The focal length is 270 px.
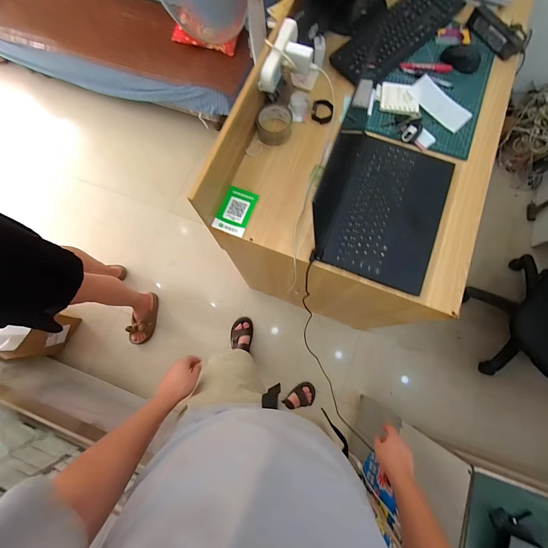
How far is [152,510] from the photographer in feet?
0.870

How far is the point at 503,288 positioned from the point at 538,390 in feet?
1.614

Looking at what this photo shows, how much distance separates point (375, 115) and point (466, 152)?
25.0cm

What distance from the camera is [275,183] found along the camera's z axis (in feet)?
2.218

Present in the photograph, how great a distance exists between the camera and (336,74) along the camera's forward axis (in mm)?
720

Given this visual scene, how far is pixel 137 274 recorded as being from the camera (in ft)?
5.047

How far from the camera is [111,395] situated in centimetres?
130.2

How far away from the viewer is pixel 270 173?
0.683 metres

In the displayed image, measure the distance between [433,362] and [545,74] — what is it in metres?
1.489

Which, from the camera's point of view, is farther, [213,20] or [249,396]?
[213,20]

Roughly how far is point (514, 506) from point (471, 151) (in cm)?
78.3

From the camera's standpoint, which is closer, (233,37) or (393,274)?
(393,274)

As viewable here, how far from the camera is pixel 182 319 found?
1452 millimetres

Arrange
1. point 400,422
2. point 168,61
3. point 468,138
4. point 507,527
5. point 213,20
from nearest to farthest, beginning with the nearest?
point 507,527, point 468,138, point 400,422, point 213,20, point 168,61

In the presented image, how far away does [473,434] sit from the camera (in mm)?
1210

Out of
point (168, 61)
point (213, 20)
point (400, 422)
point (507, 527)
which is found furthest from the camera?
point (168, 61)

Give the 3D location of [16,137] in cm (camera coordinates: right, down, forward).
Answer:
(-121.7, -64.3, 126.6)

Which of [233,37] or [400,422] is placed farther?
[233,37]

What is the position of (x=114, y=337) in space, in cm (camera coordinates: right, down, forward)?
(-82.5, 32.7, 138.2)

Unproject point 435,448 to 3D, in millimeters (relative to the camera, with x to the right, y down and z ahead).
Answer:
(400, 432, 666)

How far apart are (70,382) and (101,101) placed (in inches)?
63.20

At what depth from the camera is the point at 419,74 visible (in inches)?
28.39

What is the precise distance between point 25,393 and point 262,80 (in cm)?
144.7
